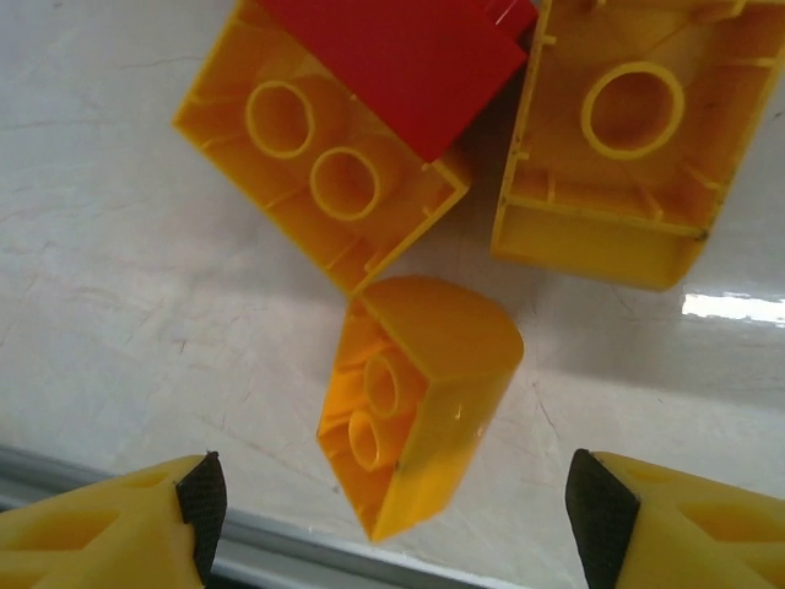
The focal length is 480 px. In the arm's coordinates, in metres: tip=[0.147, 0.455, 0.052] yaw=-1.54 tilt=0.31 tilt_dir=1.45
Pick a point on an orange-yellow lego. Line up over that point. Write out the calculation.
Orange-yellow lego: at (429, 352)
Where the gripper would land: (395, 476)
Gap right in the picture ≈ 0.006 m
Gap up in the picture ≈ 0.026 m
Picture right, in the arm's axes = (cos(yaw), sin(yaw)) = (cos(-1.54), sin(-1.54)) = (0.031, -1.000)
Picture up, in the arm's axes = (-sin(yaw), cos(yaw)) = (1.000, 0.031)
Move = gap right · picture right + gap up · picture up = 0.006 · (0.031, -1.000) + 0.026 · (1.000, 0.031) = (0.026, -0.005) m
New position = tip + move = (0.147, 0.455) + (0.026, -0.005) = (0.173, 0.450) m
Length of the move = √(0.026² + (-0.005)²) = 0.026 m
Lined up before the move (within 0.02 m)? 0.026 ≥ 0.02, so no
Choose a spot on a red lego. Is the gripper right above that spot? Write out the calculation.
Red lego: at (426, 61)
Where the gripper would land: (395, 476)
Gap right in the picture ≈ 0.005 m
Gap up in the picture ≈ 0.073 m
Picture right, in the arm's axes = (cos(yaw), sin(yaw)) = (cos(-1.54), sin(-1.54)) = (0.031, -1.000)
Picture up, in the arm's axes = (-sin(yaw), cos(yaw)) = (1.000, 0.031)
Move = gap right · picture right + gap up · picture up = 0.005 · (0.031, -1.000) + 0.073 · (1.000, 0.031) = (0.073, -0.003) m
New position = tip + move = (0.147, 0.455) + (0.073, -0.003) = (0.220, 0.452) m
Length of the move = √(0.073² + (-0.003)²) = 0.073 m
Lined up (within 0.02 m)? 0.073 ≥ 0.02, so no
